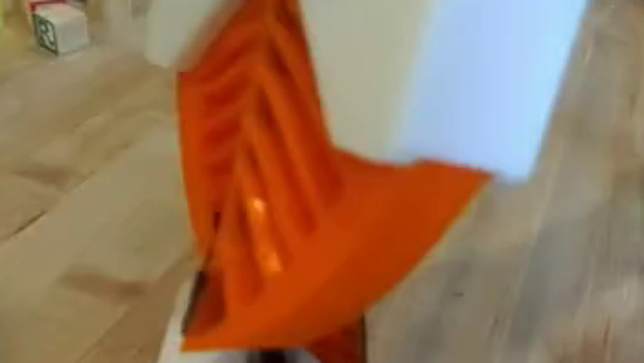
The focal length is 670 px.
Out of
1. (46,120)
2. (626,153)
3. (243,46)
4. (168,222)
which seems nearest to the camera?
(243,46)

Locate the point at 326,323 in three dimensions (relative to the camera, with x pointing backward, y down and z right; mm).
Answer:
(-121, 26, 1)

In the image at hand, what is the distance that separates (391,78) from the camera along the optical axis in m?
0.093

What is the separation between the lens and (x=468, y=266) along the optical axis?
0.415 metres

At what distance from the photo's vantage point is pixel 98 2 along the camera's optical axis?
0.622 metres

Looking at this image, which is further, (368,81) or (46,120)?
(46,120)

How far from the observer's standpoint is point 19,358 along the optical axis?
33.0 centimetres

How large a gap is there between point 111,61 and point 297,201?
0.499 metres

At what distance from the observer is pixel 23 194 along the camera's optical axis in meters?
0.427

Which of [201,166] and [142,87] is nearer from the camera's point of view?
[201,166]

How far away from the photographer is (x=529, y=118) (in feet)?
0.334

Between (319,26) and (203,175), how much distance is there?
2.31 inches

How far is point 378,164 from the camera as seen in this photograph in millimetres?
102

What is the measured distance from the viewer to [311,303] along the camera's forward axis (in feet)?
0.380

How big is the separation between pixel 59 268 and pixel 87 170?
0.092 m

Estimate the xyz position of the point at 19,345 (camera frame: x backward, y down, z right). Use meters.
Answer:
(-0.336, 0.081, -0.148)

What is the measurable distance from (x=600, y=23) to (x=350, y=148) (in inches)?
30.39

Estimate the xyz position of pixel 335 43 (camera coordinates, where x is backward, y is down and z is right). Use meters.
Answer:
(-0.101, -0.021, 0.002)

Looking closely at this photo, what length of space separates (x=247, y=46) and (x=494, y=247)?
321mm

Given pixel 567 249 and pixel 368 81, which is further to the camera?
pixel 567 249

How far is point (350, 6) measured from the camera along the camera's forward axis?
0.099 meters

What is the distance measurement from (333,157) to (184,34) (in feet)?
0.202

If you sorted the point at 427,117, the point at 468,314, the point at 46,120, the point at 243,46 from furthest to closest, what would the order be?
the point at 46,120, the point at 468,314, the point at 243,46, the point at 427,117
